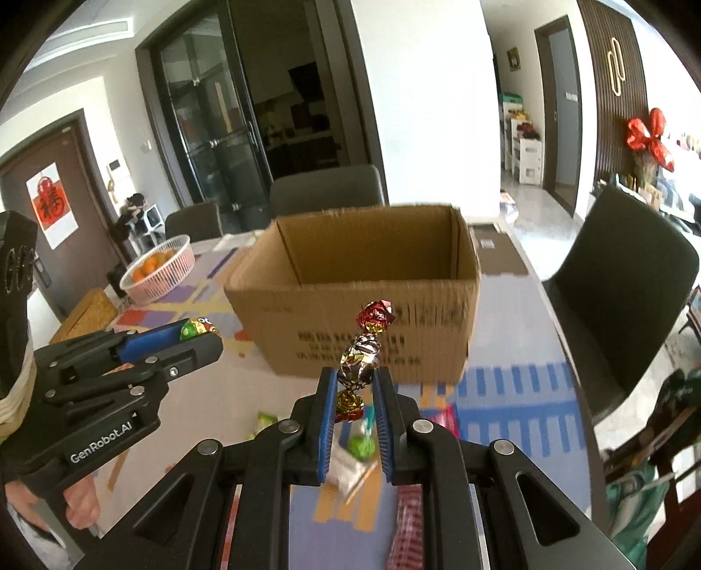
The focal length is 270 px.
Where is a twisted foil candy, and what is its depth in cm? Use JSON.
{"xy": [359, 361], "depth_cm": 11.8}
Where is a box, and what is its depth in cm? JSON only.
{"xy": [298, 290], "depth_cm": 21.7}
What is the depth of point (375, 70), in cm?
91.0
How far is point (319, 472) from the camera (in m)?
0.060
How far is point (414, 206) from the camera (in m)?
0.296
